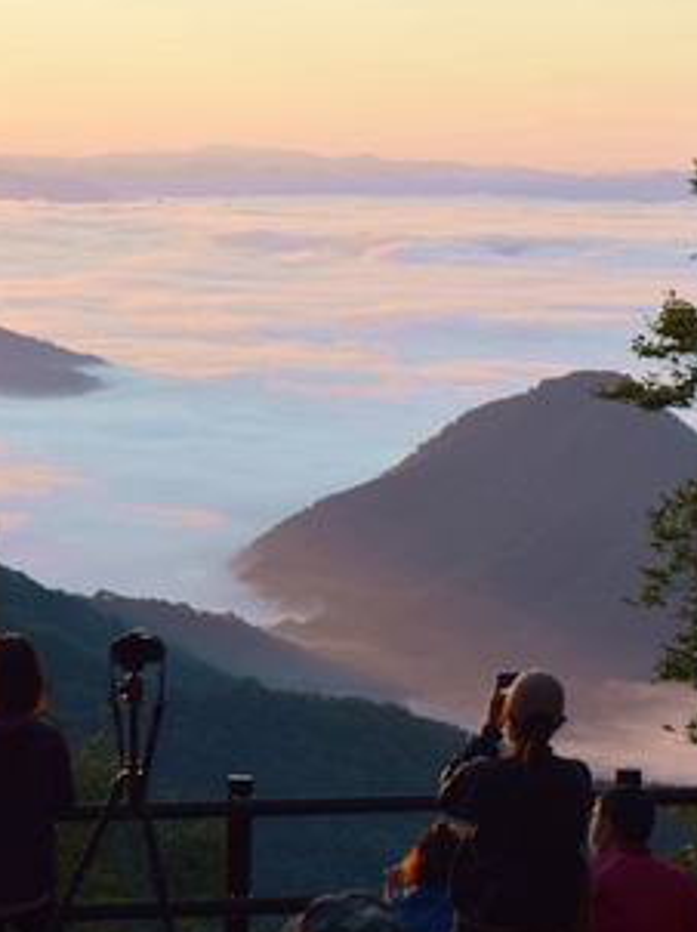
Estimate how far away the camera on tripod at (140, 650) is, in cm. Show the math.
Edge pixels: (109, 650), (165, 650)
Actual size: about 21.8 cm
Apparent size = 165 - 109 = 56 px
Focal length: about 1790 px
Depth = focal length * actual size / apparent size = 1790 * 21.8 / 56 = 696.8 cm
